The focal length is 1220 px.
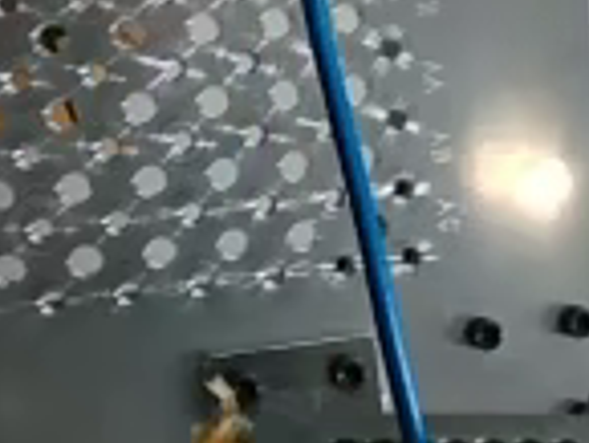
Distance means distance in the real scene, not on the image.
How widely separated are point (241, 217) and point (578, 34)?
0.366 ft

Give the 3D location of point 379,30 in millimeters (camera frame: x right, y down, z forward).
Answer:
(24, -54, 347)

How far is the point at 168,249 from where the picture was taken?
0.344 m

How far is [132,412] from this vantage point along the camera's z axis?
0.346 m

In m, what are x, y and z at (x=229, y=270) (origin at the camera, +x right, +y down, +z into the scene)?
(-0.018, 0.014, 0.347)

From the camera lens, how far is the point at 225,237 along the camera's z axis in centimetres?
34.6

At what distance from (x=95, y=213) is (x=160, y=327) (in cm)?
3.6

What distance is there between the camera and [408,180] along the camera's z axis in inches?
13.84

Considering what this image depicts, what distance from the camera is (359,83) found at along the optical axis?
1.141ft

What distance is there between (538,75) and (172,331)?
12.8 centimetres

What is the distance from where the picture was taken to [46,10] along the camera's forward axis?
1.105 feet

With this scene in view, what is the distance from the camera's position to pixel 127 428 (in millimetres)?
347

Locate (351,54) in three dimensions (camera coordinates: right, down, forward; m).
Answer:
(0.016, -0.047, 0.347)

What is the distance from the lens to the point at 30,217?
34.0 centimetres

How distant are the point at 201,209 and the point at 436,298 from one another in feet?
0.237

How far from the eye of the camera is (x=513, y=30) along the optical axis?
0.352m

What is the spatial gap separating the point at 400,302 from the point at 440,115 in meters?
0.055

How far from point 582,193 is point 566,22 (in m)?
0.050
